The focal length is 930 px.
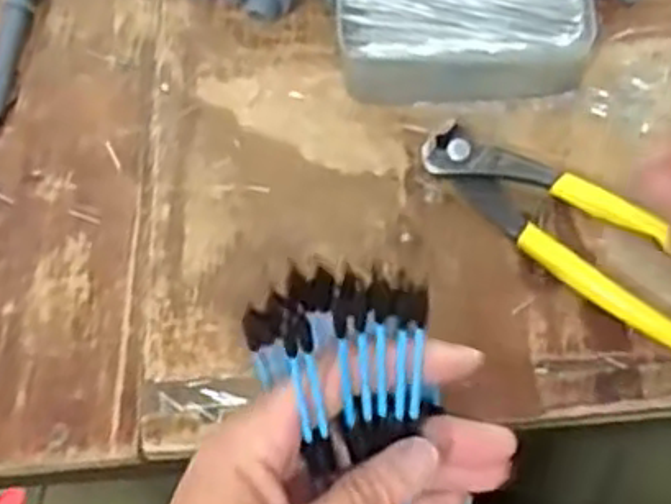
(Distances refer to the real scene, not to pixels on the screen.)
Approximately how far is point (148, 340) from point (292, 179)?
95mm

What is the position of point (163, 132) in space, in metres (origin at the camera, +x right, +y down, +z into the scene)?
(-0.081, -0.057, 0.446)

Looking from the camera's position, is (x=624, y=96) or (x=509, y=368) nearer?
(x=509, y=368)

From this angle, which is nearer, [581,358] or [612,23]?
[581,358]

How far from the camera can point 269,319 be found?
0.977ft

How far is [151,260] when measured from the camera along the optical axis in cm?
42.2

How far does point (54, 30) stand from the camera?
472mm

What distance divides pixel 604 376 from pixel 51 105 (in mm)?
284

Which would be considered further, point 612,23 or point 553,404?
point 612,23

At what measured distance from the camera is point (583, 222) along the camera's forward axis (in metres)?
0.41

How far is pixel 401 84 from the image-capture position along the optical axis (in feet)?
1.40

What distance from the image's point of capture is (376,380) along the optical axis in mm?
304

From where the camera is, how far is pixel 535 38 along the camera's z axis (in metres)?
0.42

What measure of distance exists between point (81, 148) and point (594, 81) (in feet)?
0.81

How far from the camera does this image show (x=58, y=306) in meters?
0.42

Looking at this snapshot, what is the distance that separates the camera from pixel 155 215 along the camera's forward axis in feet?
1.41

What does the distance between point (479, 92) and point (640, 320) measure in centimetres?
12.7

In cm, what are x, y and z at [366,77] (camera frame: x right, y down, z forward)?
(1.4, -8.0, 42.3)

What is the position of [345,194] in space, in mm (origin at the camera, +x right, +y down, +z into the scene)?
(5, -27, 428)

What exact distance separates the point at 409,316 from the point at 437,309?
4.59 inches

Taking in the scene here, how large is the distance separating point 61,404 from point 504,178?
0.686 feet
